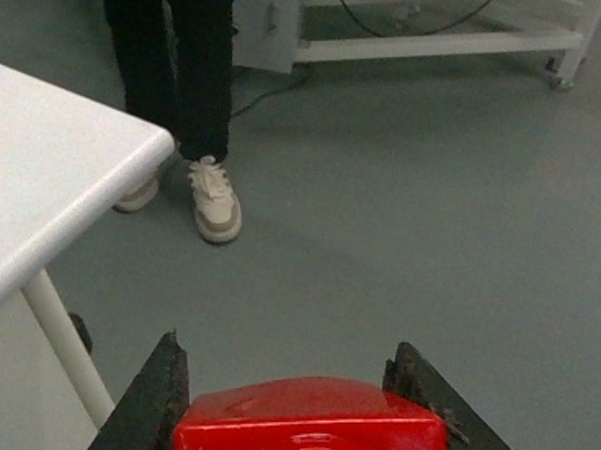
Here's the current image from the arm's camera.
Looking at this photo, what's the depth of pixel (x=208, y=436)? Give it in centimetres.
approx. 7.3 cm
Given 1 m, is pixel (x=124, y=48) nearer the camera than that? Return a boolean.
false
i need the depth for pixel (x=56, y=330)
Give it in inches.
approx. 25.1 in
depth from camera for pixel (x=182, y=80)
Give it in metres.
approx. 1.353 m
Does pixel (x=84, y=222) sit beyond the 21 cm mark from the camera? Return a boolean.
true
